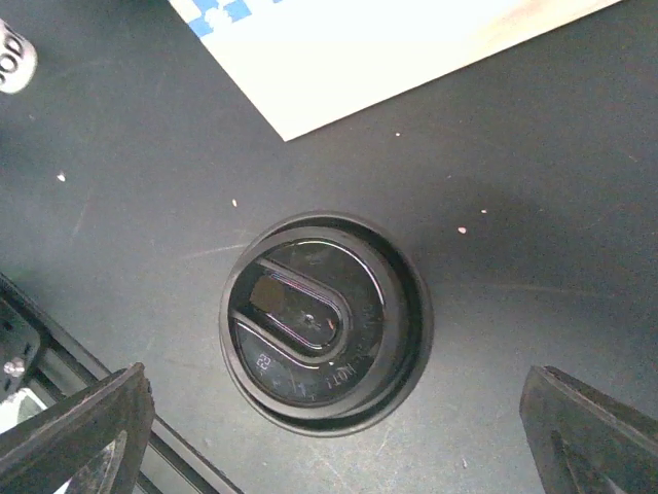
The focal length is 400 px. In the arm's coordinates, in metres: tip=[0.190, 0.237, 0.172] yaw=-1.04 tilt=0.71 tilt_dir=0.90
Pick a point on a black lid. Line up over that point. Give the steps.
Black lid: pixel (319, 325)
Where the gripper would land: (374, 370)
Offset right in the picture ≈ -0.020 m
Offset up in the picture ≈ 0.015 m
Picture right, in the arm's axes = (cos(yaw), sin(yaw)) = (cos(-1.04), sin(-1.04)) = (0.506, -0.862)
Picture up, in the arm's axes = (-sin(yaw), cos(yaw)) = (0.862, 0.506)
Move = offset right × picture right + offset up × picture up = -0.020 × (0.506, -0.862) + 0.015 × (0.862, 0.506) = (0.003, 0.025) m
New position = tip + move = (0.190, 0.237) + (0.003, 0.025) = (0.193, 0.262) m
Distance to move = √(0.003² + 0.025²) = 0.025 m
Already lined up (within 0.02 m)? 0.025 ≥ 0.02, so no
